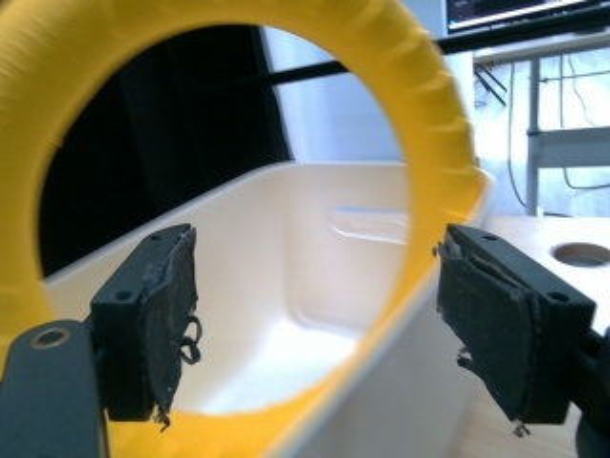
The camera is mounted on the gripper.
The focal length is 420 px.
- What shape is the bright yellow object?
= It is a round ring with an open middle.
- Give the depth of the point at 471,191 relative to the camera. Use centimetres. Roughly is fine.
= 23
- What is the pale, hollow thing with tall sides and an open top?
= A white plastic bin
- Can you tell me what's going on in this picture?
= A black two-fingered gripper is positioned near a yellow ring and an open white bin, with a desk and part of a screen in the background.
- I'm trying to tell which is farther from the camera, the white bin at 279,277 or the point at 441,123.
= white bin at 279,277
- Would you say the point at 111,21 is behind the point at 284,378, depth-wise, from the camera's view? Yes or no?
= no
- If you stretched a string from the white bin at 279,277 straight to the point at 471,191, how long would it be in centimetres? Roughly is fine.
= 19
